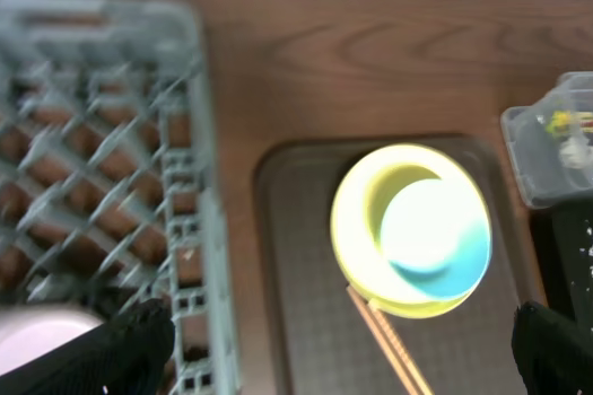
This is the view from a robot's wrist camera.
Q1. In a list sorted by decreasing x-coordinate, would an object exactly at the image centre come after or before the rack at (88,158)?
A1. Before.

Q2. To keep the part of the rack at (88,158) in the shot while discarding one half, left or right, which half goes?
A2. Right.

